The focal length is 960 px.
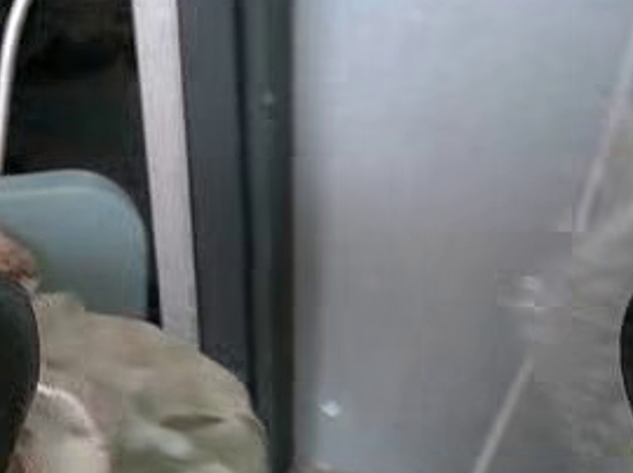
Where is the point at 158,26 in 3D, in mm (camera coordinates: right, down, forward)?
(-125, -165, 755)

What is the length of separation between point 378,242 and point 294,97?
0.148m

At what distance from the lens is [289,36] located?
78.6 centimetres

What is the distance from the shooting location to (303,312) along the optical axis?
89.0 cm

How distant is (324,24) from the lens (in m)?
0.778

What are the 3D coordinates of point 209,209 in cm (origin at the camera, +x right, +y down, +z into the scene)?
(-9.2, -2.3, 81.8)

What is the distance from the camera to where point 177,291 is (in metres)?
0.858

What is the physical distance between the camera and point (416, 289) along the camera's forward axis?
857 mm

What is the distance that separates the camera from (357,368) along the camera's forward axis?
90.0cm

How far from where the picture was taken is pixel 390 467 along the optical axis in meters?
0.953

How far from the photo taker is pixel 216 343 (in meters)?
0.868

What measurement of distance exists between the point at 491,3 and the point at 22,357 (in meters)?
0.686

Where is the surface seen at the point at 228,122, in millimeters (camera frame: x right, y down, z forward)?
(-72, -92, 785)

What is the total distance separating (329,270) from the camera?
2.847ft
